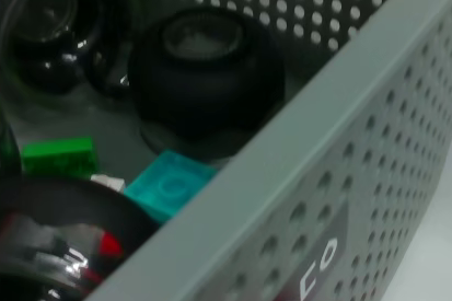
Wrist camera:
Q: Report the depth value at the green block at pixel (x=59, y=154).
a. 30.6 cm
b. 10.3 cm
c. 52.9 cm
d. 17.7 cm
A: a
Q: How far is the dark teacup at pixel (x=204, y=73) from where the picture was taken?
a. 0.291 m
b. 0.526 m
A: a
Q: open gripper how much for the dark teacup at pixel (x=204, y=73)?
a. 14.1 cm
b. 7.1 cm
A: b
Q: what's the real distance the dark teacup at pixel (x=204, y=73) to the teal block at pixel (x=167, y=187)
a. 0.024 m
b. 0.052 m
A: b
